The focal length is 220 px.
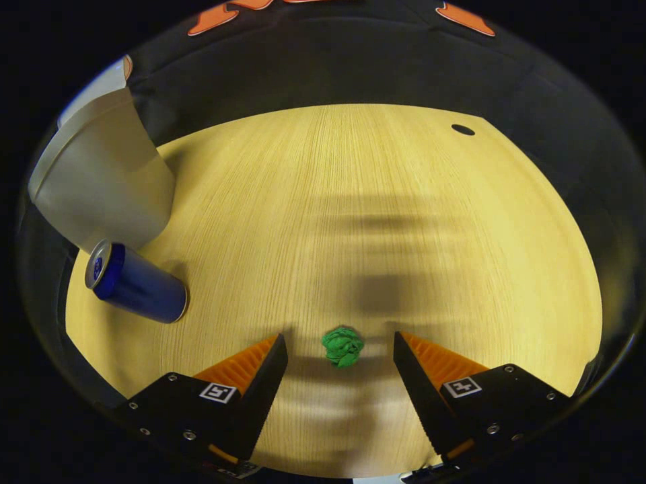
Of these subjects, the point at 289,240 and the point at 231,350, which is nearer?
the point at 231,350

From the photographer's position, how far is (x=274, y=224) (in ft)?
0.693

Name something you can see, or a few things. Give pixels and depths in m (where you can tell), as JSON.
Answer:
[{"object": "bench", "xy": [371, 202], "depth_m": 0.211}, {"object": "crumpled paper", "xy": [342, 347], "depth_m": 0.138}, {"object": "bin", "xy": [102, 175]}, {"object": "pop can", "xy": [135, 283]}]

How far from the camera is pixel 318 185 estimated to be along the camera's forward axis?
9.18 inches

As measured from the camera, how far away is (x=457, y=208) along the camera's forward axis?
195mm

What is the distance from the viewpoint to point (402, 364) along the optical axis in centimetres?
11.0

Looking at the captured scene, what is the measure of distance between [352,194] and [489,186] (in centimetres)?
18.1

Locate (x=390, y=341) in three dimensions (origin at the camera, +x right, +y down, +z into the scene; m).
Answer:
(0.050, 0.084, 0.140)

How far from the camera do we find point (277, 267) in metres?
0.185

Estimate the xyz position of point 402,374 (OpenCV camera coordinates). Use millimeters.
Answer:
(49, 94, 104)

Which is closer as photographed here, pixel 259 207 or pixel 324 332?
pixel 324 332

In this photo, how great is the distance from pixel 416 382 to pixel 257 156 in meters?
0.337

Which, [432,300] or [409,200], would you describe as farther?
[409,200]

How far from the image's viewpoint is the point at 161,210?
23.2cm

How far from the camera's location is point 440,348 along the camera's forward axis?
10.3cm

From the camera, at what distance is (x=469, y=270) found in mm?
159

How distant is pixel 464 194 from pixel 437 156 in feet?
0.263

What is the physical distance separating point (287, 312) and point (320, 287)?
0.116 ft
